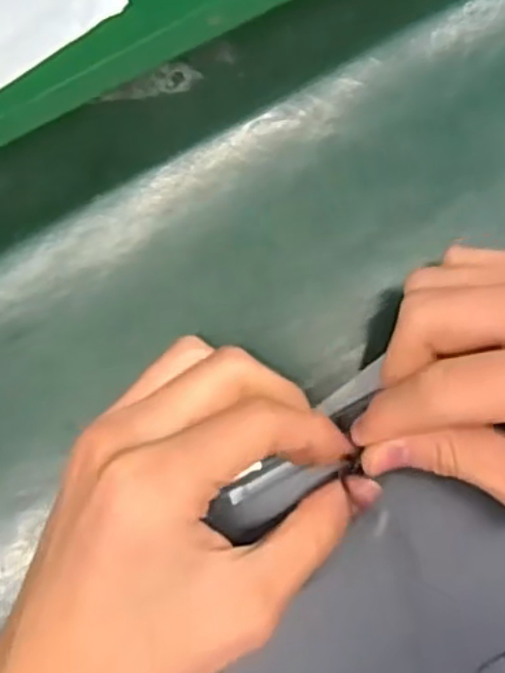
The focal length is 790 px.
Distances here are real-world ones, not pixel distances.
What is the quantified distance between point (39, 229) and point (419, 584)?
202mm

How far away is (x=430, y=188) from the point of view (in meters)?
0.321

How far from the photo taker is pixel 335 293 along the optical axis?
1.056ft

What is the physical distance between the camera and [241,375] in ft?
0.910

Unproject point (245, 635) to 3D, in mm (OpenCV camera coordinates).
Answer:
(-2, 88, 252)

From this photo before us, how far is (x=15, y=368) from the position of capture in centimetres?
32.1

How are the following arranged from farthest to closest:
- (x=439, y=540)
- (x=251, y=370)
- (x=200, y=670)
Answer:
(x=439, y=540), (x=251, y=370), (x=200, y=670)

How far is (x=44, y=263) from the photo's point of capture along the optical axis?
31.8 cm

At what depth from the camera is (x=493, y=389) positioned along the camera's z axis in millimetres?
237

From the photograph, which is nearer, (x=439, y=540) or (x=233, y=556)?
(x=233, y=556)

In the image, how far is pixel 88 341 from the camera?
322 mm

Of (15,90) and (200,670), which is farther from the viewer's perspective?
(15,90)

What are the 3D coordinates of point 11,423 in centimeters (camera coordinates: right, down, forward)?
(-9.5, 3.3, 32.2)

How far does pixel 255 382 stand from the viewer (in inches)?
10.95

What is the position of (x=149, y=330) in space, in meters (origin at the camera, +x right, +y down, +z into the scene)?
(-0.042, -0.004, 0.324)

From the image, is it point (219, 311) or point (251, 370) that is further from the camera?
point (219, 311)

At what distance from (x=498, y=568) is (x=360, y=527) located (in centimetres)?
5.3

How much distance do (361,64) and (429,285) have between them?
4.46 inches

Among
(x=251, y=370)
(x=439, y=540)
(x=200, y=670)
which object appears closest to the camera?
(x=200, y=670)

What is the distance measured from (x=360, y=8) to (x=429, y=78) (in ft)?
0.141

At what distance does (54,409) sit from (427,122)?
0.194m

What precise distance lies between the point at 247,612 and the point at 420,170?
0.182 meters

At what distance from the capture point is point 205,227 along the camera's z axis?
0.322 m
